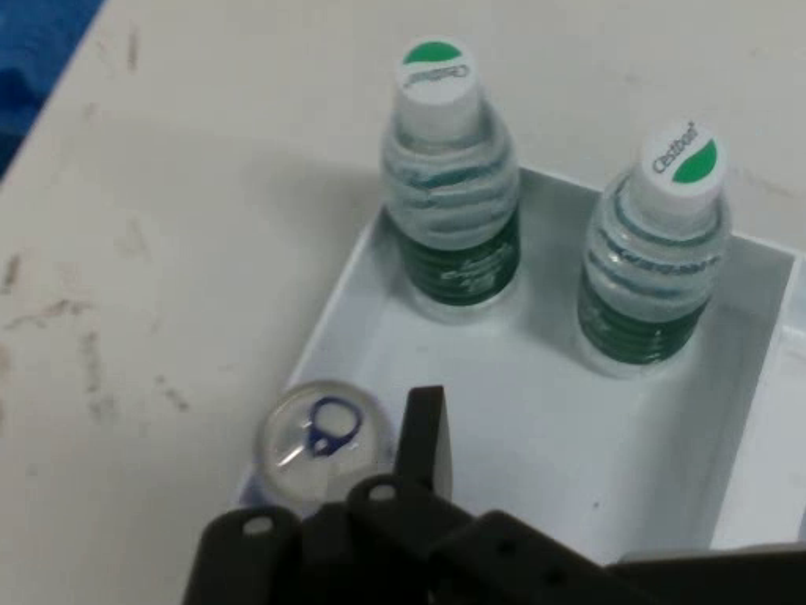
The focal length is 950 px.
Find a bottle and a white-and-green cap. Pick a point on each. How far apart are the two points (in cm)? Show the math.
Bottle: pixel (658, 230), depth ≈ 35.3 cm
White-and-green cap: pixel (438, 96), depth ≈ 34.1 cm
Difference in the image plane ≈ 9.4 cm
Depth difference = 35.3 - 34.1 = 1.2 cm
Total distance = √(difference in the image plane² + depth difference²) = √(9.4² + 1.2²) = 9.5 cm
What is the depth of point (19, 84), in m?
0.639
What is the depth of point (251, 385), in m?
0.494
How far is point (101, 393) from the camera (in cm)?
49.4
